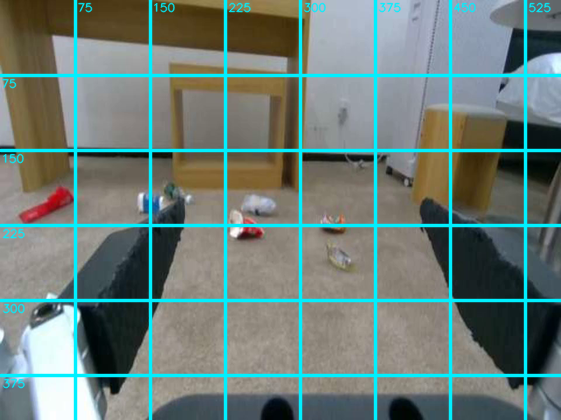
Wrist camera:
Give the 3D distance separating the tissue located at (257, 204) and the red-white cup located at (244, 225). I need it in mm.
199 millimeters.
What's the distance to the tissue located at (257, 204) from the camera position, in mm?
1224 millimeters.
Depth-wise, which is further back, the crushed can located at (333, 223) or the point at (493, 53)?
The point at (493, 53).
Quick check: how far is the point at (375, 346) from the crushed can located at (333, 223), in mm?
517 millimeters.
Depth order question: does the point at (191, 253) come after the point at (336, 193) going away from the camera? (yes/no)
No.
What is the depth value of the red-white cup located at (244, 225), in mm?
1037 millimeters.
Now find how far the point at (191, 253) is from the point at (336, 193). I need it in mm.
902 millimeters.
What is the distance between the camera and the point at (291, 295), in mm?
802 millimeters.
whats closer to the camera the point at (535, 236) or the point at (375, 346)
The point at (375, 346).
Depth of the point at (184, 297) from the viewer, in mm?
766 millimeters.
